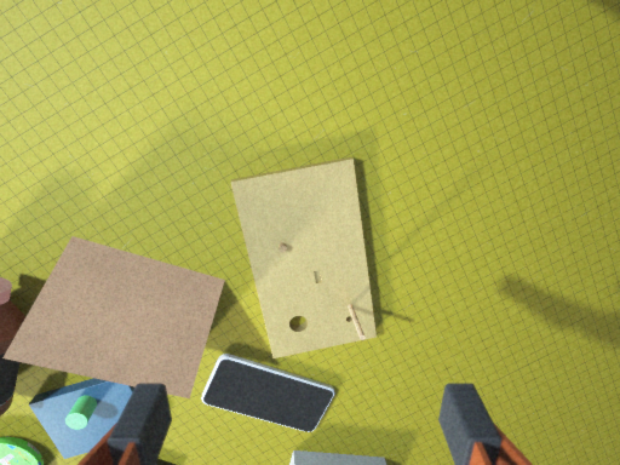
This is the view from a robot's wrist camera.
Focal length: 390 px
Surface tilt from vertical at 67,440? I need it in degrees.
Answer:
Approx. 90°
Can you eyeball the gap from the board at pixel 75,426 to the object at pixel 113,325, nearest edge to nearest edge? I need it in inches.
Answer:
Approx. 2.3 inches
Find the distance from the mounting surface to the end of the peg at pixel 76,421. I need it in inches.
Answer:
Approx. 1.0 inches
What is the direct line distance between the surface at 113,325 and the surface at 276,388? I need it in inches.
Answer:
Approx. 7.7 inches
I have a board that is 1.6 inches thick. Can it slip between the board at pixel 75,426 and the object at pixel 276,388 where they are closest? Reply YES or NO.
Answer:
YES
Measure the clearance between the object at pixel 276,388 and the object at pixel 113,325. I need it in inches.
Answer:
Approx. 1.1 inches
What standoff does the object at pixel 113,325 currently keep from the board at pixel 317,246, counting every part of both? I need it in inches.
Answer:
Approx. 1.2 inches
